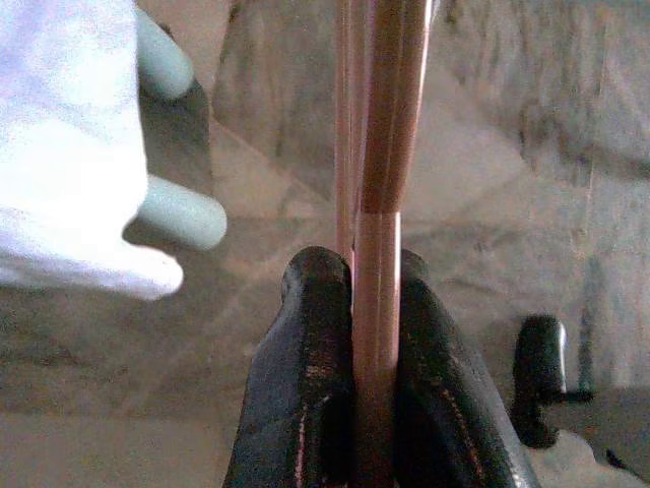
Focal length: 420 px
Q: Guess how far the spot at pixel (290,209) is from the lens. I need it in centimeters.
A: Around 63.6 cm
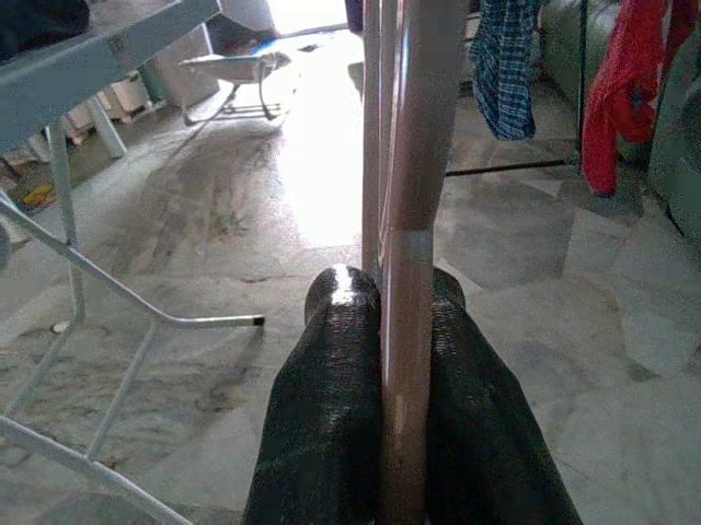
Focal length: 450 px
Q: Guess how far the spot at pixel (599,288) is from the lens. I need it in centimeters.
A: Around 105.9 cm
